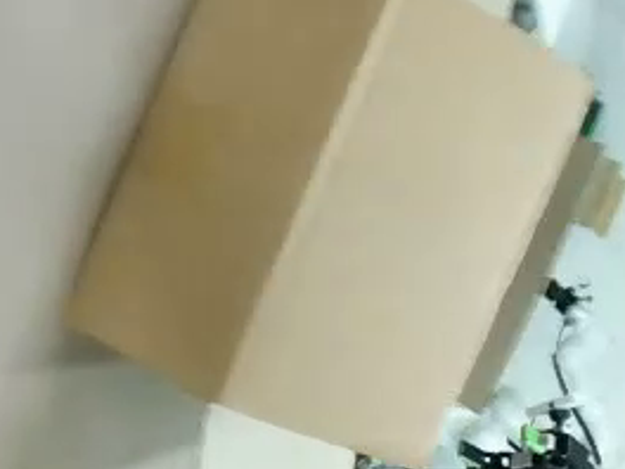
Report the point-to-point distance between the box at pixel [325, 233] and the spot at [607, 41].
Straight-line distance, the box at pixel [325, 233] to the spot at [607, 41]: 3768 mm.
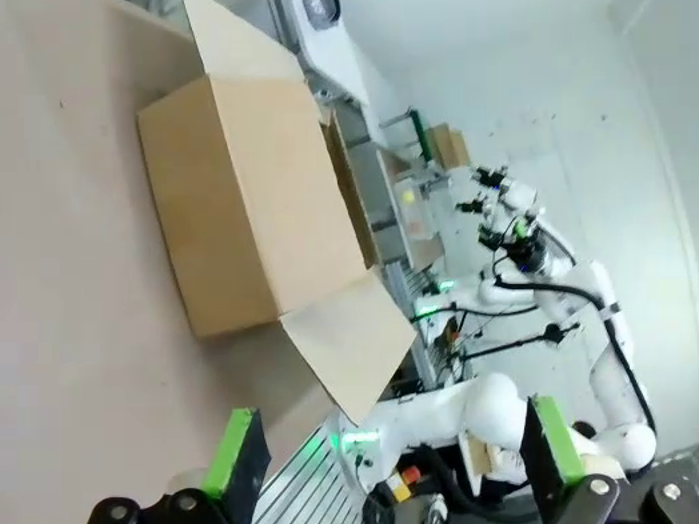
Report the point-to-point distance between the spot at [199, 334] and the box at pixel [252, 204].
Straight-line distance, the spot at [199, 334] to the box at pixel [252, 204]: 144 mm.
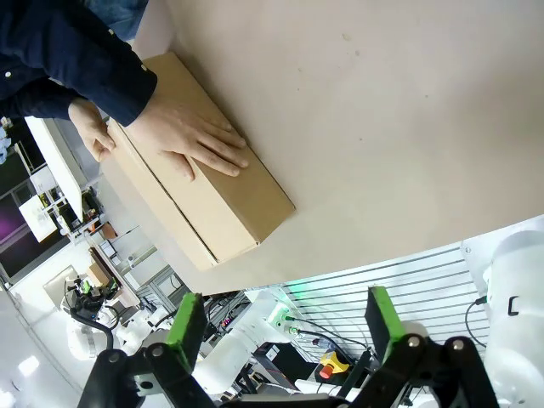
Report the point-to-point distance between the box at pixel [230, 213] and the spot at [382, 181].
Straight-line distance, the box at pixel [230, 213] to the spot at [382, 181]: 212 mm.
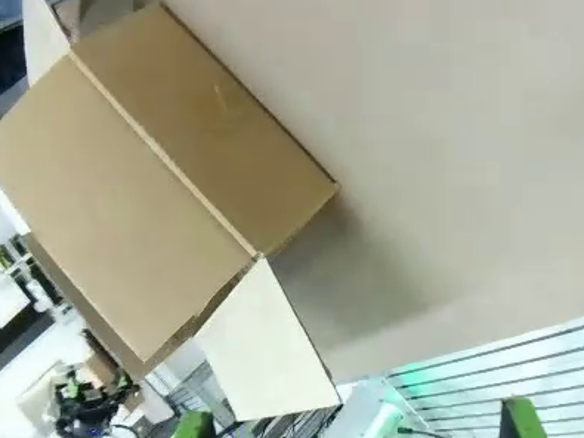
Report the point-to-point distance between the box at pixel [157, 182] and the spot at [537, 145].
Straight-line distance, the box at pixel [157, 182] to the spot at [537, 145]: 279 mm.
